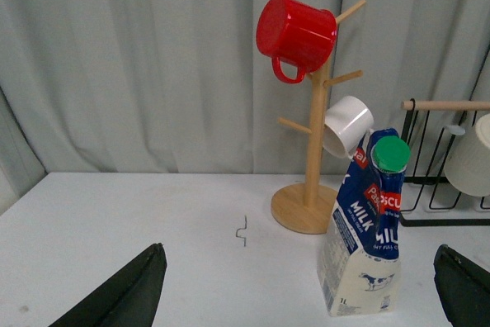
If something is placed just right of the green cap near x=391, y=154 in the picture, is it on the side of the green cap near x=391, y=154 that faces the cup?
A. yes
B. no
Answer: B. no
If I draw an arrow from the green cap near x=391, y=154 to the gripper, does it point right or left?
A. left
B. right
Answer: A. left
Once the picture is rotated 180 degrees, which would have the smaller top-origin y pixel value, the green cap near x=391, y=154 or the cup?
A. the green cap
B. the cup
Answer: A. the green cap
